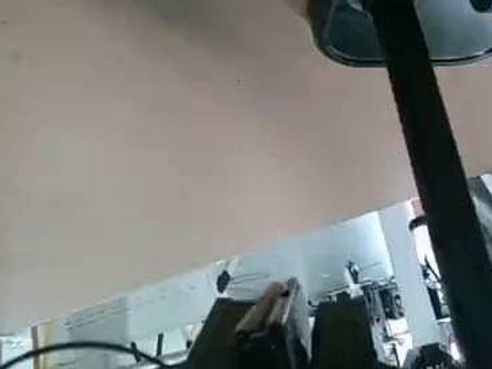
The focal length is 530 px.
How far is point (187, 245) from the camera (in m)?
0.613
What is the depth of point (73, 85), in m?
0.279
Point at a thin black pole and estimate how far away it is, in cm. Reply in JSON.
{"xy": [480, 326], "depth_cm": 17.2}
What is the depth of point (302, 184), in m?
0.505
